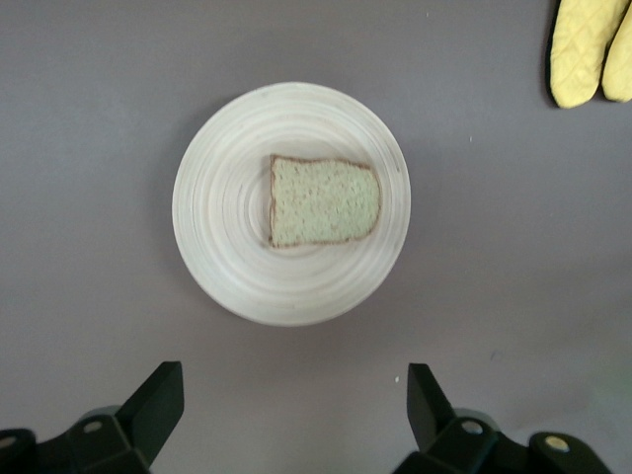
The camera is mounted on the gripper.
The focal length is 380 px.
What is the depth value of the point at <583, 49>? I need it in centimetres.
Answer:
56.1 centimetres
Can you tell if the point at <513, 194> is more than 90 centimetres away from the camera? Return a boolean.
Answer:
false
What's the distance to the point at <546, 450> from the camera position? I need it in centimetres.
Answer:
9.4 centimetres
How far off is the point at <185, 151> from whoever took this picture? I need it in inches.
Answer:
18.3 inches
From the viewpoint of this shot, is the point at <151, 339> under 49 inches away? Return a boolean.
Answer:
true
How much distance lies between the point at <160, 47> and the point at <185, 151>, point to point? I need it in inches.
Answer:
4.6 inches
